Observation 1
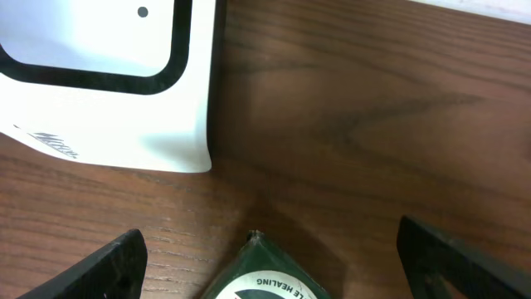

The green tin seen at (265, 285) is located 1.5 inches from the end effector's fingertips.
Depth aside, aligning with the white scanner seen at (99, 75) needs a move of 2.3 inches to the left and 2.2 inches up.
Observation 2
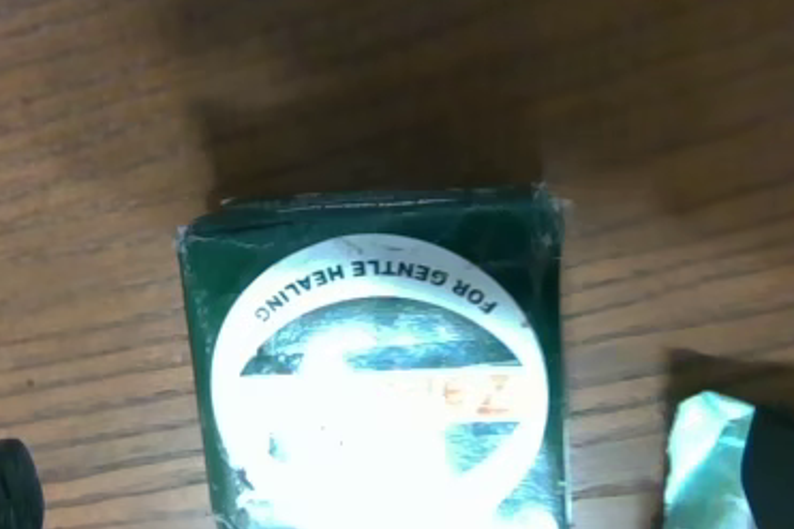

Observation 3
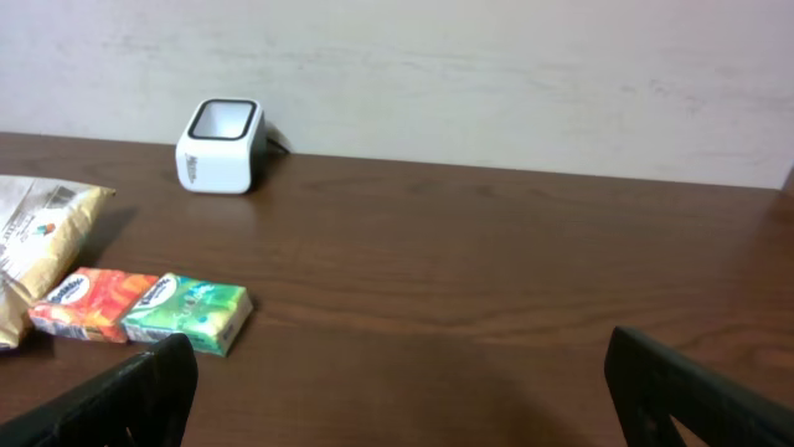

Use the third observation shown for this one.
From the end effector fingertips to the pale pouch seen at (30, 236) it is 15.1 inches.
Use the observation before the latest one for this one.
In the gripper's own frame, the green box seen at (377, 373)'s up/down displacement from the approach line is 0.2 inches up.
